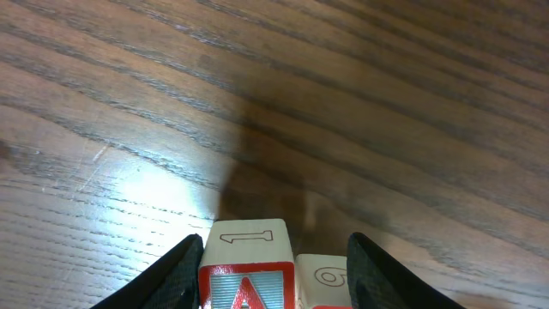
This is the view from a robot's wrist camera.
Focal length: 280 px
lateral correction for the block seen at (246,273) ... 0.7 cm left
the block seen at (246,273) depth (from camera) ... 8.4 cm
